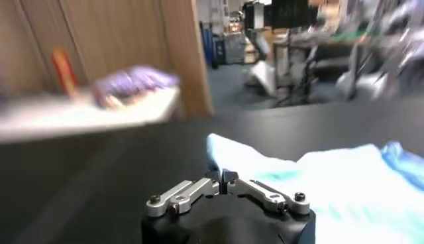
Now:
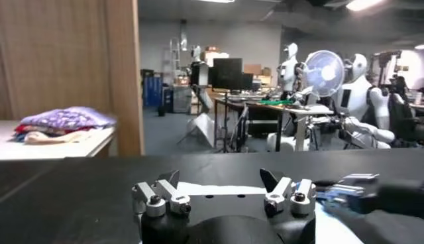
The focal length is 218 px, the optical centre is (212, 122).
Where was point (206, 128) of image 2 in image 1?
[265, 76]
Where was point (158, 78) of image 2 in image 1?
[207, 29]
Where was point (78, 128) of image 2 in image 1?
[145, 89]
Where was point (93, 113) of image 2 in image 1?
[155, 72]
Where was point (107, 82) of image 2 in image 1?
[163, 37]
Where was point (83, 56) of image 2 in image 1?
[136, 11]
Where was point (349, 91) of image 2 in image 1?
out of view
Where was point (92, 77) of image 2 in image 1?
[148, 34]
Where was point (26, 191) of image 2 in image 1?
[113, 157]
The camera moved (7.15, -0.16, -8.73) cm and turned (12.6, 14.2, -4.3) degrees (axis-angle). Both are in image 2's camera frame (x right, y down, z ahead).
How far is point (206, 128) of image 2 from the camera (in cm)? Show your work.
Same point in image 1: (265, 76)
Lens distortion: small
Without the rotation = (265, 76) rotated by (-12.6, -14.2, 4.3) degrees = (211, 127)
Disparity in x = 211 − 206 = 5 px, too small to triangulate
Depth by eye ≈ 336.5 cm
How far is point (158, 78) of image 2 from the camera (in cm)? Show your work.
Same point in image 1: (207, 29)
Lens distortion: small
Without the rotation = (207, 29) rotated by (-12.6, -14.2, 4.3) degrees = (159, 78)
Disparity in x = 159 − 158 = 1 px, too small to triangulate
Depth by eye ≈ 764.6 cm
